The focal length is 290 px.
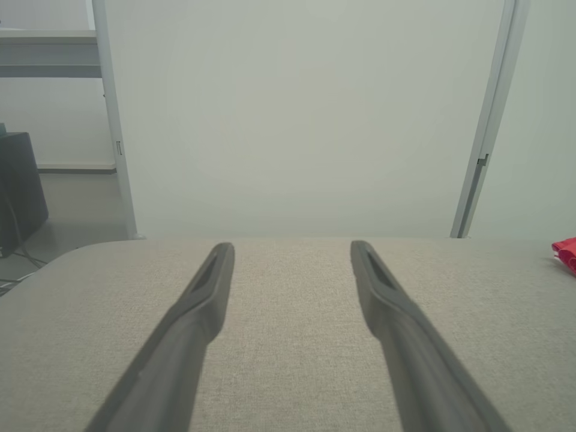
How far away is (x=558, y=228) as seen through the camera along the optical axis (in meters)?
0.93

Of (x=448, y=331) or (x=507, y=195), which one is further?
(x=507, y=195)

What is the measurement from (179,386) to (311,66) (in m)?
0.79

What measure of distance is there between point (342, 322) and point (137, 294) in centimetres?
25.1

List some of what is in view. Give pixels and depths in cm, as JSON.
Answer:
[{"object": "computer tower", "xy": [3, 192], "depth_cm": 122.7}]

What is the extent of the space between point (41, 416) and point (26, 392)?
3.5 centimetres

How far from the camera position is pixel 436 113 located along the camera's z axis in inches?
31.04

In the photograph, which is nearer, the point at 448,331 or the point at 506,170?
the point at 448,331

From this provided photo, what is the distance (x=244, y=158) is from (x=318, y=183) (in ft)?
0.70

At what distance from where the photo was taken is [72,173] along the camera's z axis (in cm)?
272.5

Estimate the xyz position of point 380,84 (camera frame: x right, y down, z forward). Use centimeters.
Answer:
(23.7, -33.7, 75.8)

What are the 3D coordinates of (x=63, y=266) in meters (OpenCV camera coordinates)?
(-0.351, 0.078, 0.458)

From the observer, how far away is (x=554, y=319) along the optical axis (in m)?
0.33

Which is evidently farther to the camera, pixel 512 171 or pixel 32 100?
pixel 32 100

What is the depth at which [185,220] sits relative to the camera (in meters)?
0.86

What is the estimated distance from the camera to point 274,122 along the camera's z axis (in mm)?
776

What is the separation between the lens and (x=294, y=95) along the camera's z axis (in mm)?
756

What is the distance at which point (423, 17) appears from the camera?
0.71 m
